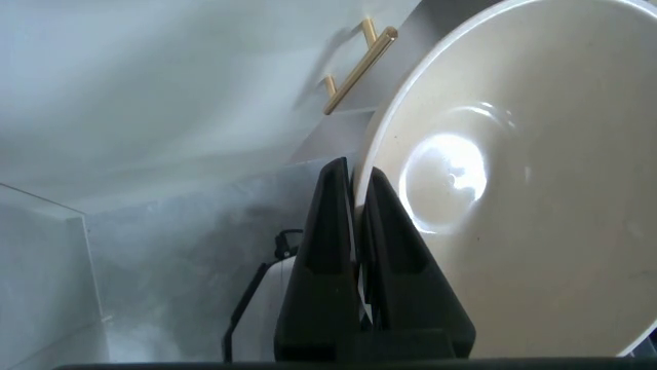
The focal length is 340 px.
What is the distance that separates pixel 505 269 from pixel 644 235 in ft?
0.17

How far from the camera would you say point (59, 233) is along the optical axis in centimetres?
59.3

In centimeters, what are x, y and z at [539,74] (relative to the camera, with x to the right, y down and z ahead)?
(8.5, -4.6, 13.2)

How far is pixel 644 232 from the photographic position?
0.13 m

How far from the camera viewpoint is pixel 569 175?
0.496 ft

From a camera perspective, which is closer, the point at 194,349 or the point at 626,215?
the point at 626,215

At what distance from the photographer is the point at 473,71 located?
129mm

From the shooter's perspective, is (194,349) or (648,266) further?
(194,349)

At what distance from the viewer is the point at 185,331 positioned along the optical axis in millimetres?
759

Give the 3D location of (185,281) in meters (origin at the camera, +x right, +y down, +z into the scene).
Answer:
(-0.336, 0.215, 0.776)

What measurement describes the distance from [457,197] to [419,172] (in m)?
0.03

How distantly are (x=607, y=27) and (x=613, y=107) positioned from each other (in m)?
0.04

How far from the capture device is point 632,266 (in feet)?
0.44

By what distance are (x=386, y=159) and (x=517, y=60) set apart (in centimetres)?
6.3

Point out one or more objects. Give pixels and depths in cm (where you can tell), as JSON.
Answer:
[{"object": "bowl", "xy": [524, 176], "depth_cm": 16.0}, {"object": "brass handle", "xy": [358, 67]}]

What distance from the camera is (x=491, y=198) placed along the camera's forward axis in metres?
0.16

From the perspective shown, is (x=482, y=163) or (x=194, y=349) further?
(x=194, y=349)

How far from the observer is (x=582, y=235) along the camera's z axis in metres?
0.15
